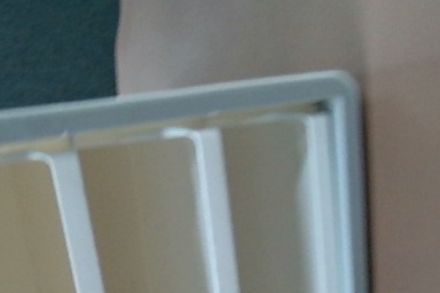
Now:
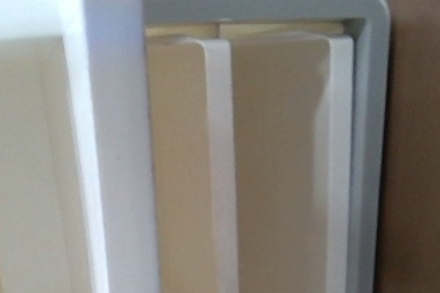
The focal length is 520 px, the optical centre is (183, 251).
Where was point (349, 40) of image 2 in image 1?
[323, 117]
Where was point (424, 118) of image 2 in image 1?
[400, 183]
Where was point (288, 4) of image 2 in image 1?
[267, 93]
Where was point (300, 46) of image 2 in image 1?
[277, 123]
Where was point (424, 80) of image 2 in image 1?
[396, 150]
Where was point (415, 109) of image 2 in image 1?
[390, 174]
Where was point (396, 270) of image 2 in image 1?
out of view
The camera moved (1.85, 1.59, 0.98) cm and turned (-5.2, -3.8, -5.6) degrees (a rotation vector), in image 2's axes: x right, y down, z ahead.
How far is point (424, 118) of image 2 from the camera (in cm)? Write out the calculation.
Match in image 1: (400, 183)
Lens distortion: small
Without the rotation = (400, 183) rotated by (5.2, 3.8, 5.6) degrees = (454, 156)
Parallax in y = 156 - 118 = 38 px
Pixels from centre = 156 - 251 = -95 px
Depth = (focal length * move down - pixels from centre * move ahead) / parallax = (520 * 1.59 - (-95) * 0.98) / 38 = (826.8 - (-93.1)) / 38 = 919.9 / 38 = 24.2 cm
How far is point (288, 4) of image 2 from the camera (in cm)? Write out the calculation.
Match in image 1: (267, 93)
Lens distortion: small
Without the rotation = (267, 93) rotated by (5.2, 3.8, 5.6) degrees = (324, 48)
Parallax in y = 48 - 4 = 44 px
Pixels from centre = 48 - 251 = -203 px
Depth = (focal length * move down - pixels from centre * move ahead) / parallax = (520 * 1.59 - (-203) * 0.98) / 44 = (826.8 - (-198.94)) / 44 = 1025.74 / 44 = 23.3 cm
